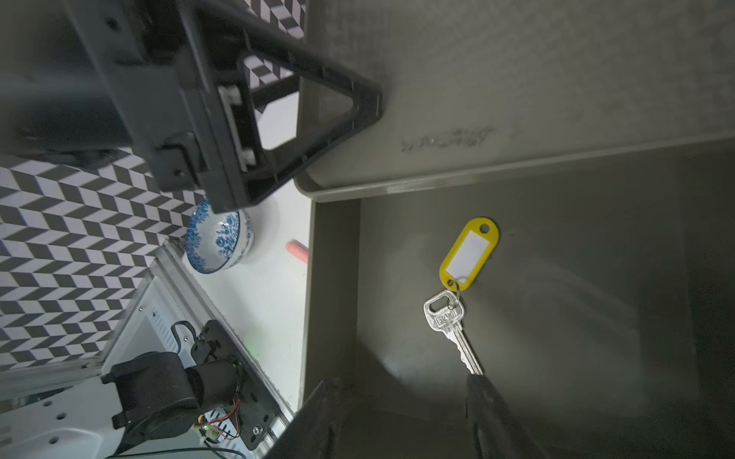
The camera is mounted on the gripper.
Question: Is the yellow-tagged key left or right of the gripper, and by how much? Use a full sentence.
Answer: In the left-right direction, the yellow-tagged key is displaced from the claw by 7.0 centimeters to the right.

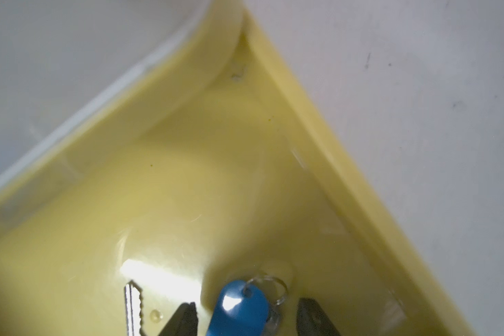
Question: Is the blue-tagged key at (241, 310) left or right of the gripper, and by how much? Use a full sentence.
Answer: In the left-right direction, the blue-tagged key at (241, 310) is displaced from the claw by 0.3 centimeters to the right.

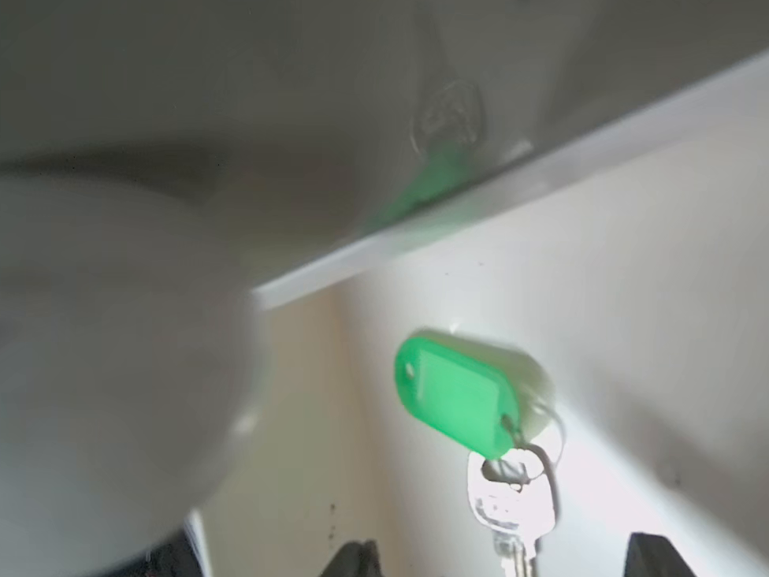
Question: Is the green-tagged key left or right of the gripper, and by how much? Use a full sentence.
Answer: In the left-right direction, the green-tagged key is displaced from the claw by 0.1 centimeters to the left.

